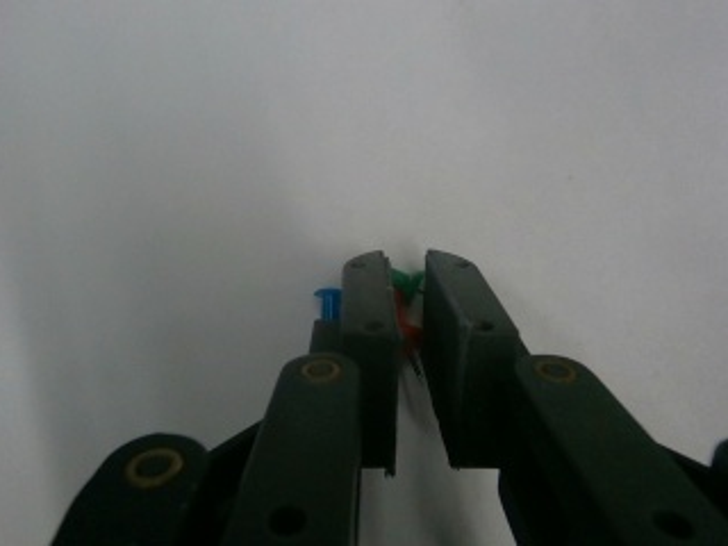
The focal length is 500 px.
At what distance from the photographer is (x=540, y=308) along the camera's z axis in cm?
11.2

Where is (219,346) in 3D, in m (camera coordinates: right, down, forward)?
(-0.033, 0.017, 0.114)

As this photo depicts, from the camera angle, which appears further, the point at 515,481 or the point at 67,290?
the point at 67,290

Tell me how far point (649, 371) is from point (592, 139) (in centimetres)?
5.5

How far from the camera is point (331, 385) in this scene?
0.219 ft

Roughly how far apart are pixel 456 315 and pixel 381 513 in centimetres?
5.4

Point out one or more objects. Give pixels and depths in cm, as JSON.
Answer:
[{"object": "blue pin", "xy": [328, 301], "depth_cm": 10.9}]

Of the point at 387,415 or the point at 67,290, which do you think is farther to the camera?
the point at 67,290

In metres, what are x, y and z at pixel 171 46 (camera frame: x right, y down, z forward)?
(-0.050, -0.059, 0.128)

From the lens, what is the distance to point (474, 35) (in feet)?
0.41

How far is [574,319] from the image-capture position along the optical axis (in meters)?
0.11

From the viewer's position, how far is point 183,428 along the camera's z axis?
11.1 cm

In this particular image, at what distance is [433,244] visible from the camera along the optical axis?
116mm

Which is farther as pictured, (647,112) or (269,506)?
(647,112)

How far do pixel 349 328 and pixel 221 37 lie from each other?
9.4 centimetres

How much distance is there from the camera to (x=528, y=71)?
123 mm

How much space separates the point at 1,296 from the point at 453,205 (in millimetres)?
111

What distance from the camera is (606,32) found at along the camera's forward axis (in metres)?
0.12
